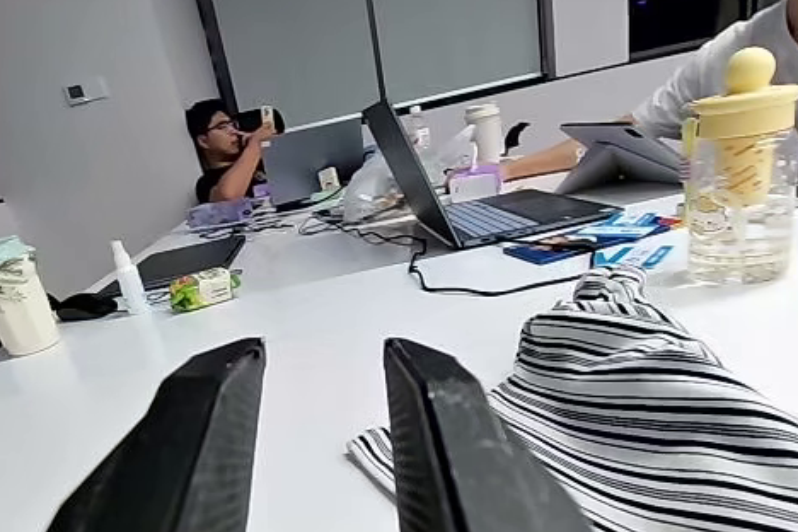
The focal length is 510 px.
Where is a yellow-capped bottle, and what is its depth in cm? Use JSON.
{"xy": [744, 166], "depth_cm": 43.7}
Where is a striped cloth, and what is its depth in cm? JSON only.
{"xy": [677, 403], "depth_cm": 26.5}
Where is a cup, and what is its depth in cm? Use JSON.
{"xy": [12, 294], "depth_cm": 64.9}
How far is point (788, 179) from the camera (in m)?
0.440
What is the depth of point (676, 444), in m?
0.258
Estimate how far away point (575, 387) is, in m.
0.315
